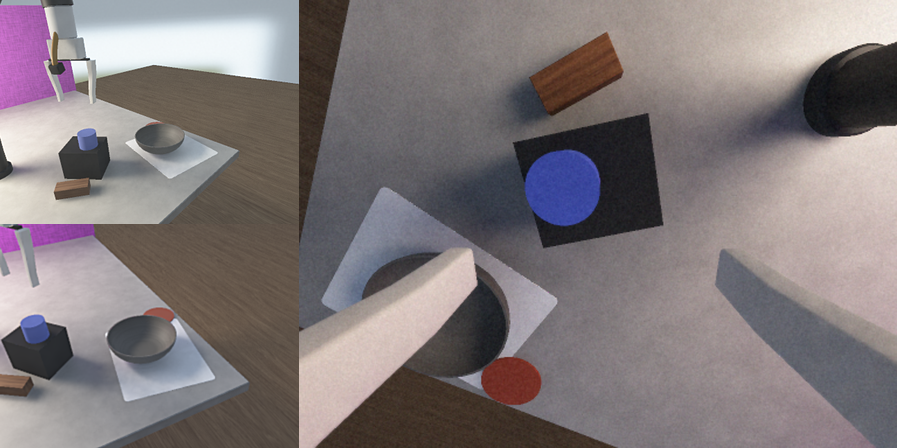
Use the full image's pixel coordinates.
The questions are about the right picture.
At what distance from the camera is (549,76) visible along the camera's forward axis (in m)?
0.258

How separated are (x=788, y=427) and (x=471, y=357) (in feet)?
1.778

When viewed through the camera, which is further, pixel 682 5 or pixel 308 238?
pixel 308 238

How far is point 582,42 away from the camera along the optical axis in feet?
0.901

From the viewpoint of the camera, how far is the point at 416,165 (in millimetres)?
313

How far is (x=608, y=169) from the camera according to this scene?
22.3cm

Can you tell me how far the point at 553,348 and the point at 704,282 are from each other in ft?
0.814

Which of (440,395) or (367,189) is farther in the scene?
(440,395)

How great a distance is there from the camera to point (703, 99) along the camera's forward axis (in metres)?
0.291

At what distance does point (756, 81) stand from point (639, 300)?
305 mm

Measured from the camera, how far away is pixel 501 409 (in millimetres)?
1610

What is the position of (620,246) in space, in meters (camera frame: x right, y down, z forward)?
(0.031, 0.031, 0.344)

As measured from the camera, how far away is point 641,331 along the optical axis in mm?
385

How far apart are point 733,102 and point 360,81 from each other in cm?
42.3

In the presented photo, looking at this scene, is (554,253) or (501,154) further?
(554,253)

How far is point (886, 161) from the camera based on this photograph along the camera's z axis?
12.23 inches

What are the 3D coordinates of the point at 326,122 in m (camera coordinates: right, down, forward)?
(-0.318, -0.120, 0.299)

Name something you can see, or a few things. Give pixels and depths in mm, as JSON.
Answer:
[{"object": "block", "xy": [577, 75], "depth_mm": 258}, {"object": "coaster", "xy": [510, 381], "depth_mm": 407}, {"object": "cylinder", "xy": [563, 187], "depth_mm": 182}, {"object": "box", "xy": [618, 176], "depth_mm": 224}, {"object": "bowl", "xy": [463, 330], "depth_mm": 373}]
